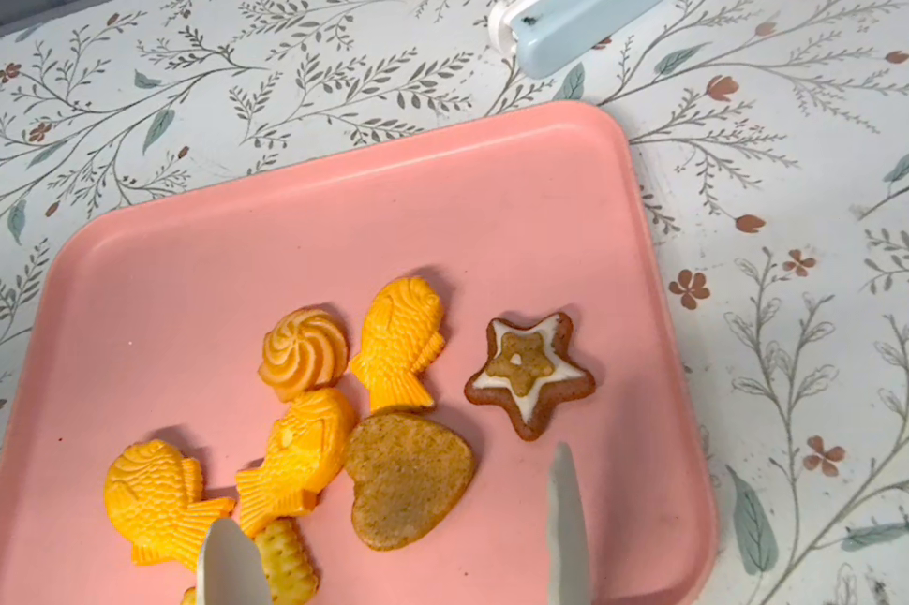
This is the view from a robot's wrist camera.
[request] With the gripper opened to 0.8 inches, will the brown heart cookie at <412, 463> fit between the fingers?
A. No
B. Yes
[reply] A.
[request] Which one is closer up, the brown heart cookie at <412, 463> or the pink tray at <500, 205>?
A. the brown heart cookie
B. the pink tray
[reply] A.
